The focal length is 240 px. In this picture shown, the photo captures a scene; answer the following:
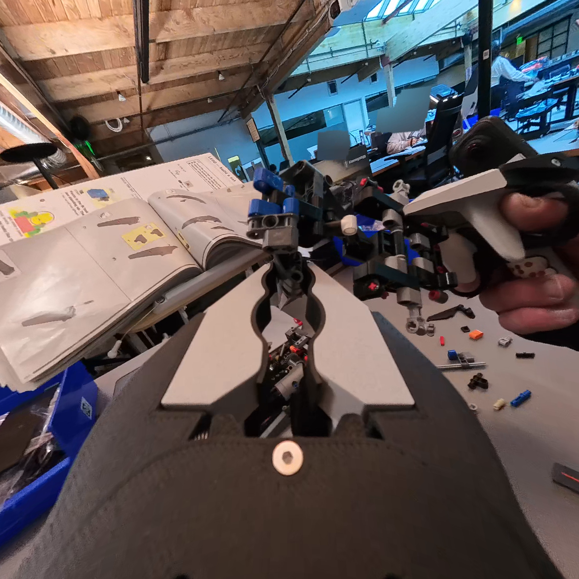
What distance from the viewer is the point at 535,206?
0.14 metres

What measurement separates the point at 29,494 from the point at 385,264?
0.47 m

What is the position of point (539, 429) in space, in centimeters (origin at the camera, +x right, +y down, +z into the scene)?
(22.8, 12.8, 22.2)

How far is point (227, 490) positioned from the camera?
4.5 centimetres

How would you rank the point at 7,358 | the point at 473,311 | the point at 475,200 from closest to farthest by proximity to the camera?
1. the point at 475,200
2. the point at 7,358
3. the point at 473,311

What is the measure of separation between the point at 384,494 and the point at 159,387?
0.192ft

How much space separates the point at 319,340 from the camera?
0.08 m

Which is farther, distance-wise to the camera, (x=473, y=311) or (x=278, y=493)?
(x=473, y=311)

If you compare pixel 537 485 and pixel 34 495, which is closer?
pixel 537 485

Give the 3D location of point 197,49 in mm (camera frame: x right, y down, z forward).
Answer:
(-1699, -4419, 4480)

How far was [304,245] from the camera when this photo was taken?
127mm

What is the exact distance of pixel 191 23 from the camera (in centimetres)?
356.9

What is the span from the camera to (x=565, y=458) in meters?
0.20

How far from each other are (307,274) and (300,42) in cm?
661.3

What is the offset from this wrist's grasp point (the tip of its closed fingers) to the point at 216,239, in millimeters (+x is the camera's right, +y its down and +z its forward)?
(-103, -56, 194)

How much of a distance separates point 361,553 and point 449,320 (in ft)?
1.34

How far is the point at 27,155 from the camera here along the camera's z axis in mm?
2147

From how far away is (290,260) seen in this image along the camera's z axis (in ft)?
0.39

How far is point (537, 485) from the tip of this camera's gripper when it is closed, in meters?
0.26

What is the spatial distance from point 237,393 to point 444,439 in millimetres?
51

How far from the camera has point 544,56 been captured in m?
4.57

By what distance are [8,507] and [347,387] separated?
45.7cm

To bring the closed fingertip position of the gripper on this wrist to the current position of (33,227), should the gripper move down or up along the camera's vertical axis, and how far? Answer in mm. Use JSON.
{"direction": "up", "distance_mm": 79}

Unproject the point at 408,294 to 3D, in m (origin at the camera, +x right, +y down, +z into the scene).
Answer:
(0.064, 0.003, 0.131)

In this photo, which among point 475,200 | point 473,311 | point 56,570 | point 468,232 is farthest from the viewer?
point 473,311

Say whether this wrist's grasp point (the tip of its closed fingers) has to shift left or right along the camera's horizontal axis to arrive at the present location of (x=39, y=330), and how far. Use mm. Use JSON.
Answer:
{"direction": "left", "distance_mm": 297}

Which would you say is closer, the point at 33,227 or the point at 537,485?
the point at 537,485
